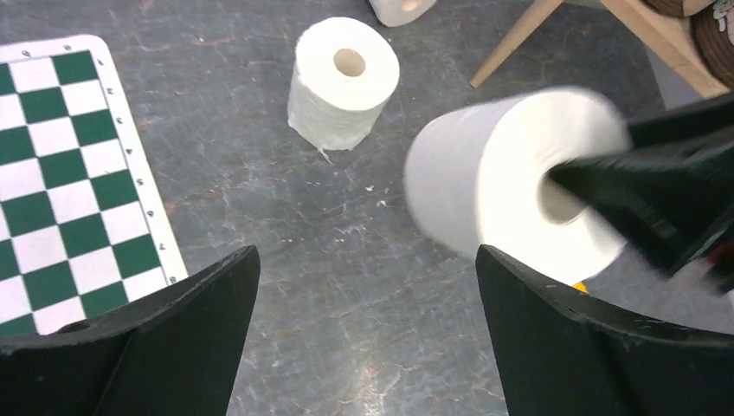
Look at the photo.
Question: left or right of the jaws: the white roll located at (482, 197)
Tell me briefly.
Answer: In this image, the white roll located at (482, 197) sits on the gripper's right.

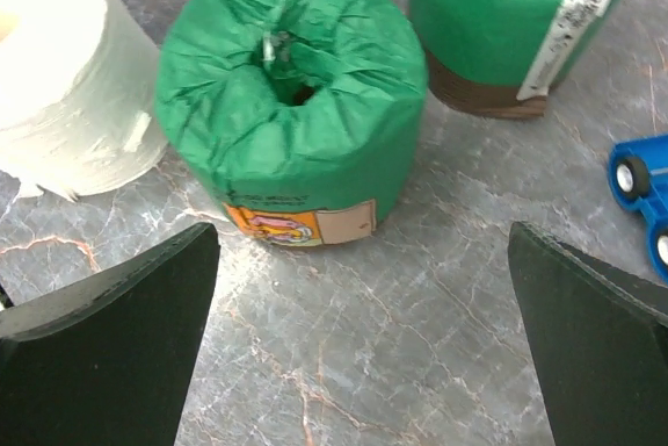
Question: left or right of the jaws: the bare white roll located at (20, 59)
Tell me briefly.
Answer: In this image, the bare white roll located at (20, 59) sits on the gripper's left.

